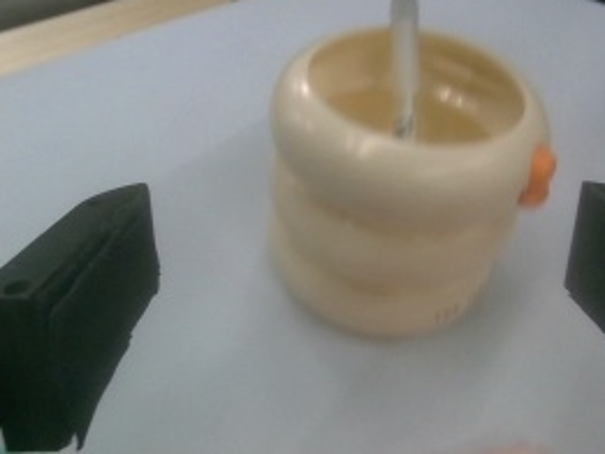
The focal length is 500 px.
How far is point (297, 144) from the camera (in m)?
0.162
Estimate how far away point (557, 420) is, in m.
0.191
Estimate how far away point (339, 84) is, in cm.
20.5
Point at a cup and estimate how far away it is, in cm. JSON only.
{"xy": [397, 207], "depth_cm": 15.5}
